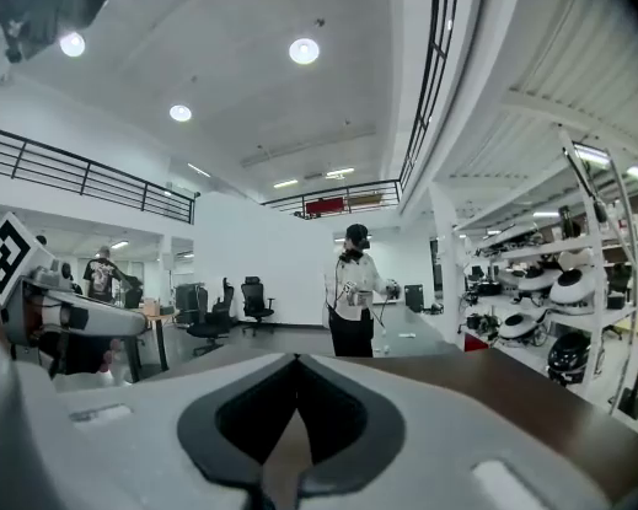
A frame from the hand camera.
what depth is point (162, 177) at
Round it.
400 centimeters
Kindly provide the distance between point (395, 118) and point (252, 170). Round it.
573 centimeters
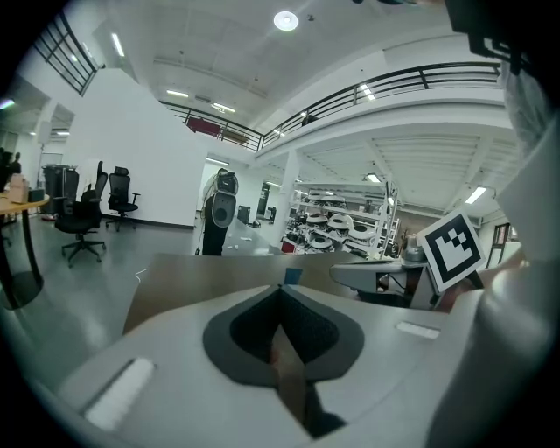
what depth is point (169, 200) at
Round it.
242 centimeters
Kindly provide the distance between point (244, 152) and point (393, 247). Round it.
602 centimeters
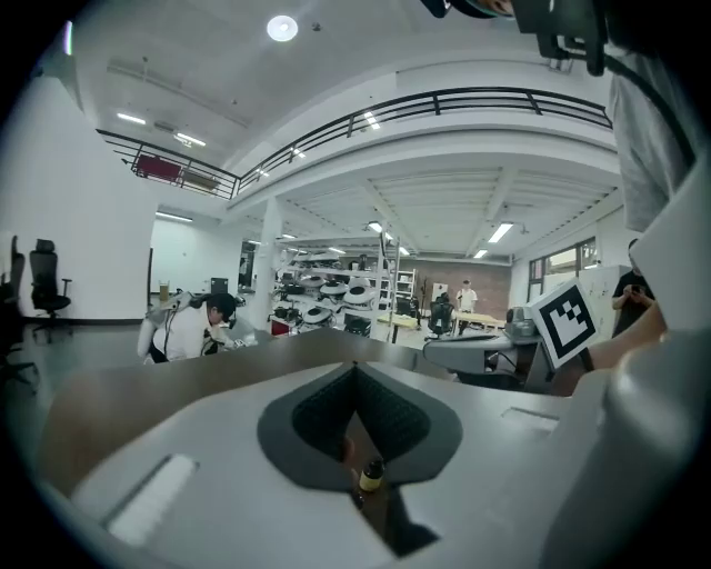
what depth is point (297, 263) at
Round it.
233 centimeters
Kindly provide the distance between point (297, 263) and point (250, 370). Round it.
203 centimeters
